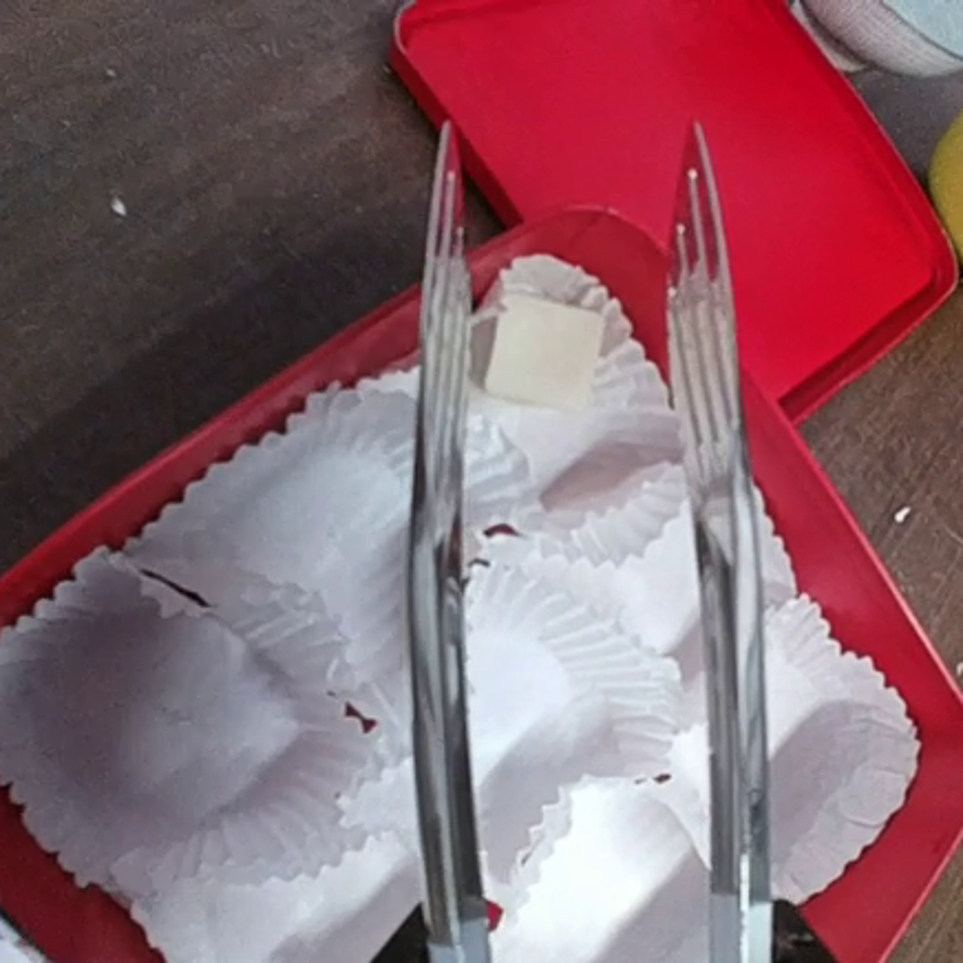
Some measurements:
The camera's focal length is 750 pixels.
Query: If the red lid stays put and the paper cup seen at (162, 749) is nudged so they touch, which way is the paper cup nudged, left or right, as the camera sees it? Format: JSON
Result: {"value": "right"}
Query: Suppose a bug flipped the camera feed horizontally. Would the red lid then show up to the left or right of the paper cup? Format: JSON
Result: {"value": "left"}
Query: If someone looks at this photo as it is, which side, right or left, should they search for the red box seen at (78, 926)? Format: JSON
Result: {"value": "left"}
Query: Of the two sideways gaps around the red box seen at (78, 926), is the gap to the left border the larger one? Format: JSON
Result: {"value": "no"}
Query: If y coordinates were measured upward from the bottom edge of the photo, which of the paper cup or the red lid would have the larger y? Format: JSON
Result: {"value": "the red lid"}
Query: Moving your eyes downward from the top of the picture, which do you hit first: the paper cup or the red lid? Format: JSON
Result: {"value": "the red lid"}
